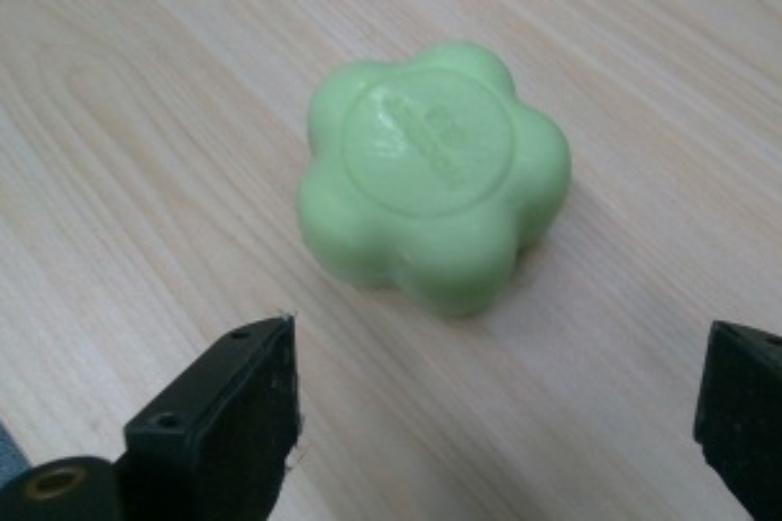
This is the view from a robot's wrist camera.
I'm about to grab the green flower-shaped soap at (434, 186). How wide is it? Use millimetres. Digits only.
60
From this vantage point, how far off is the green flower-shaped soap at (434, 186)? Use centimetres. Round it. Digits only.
12
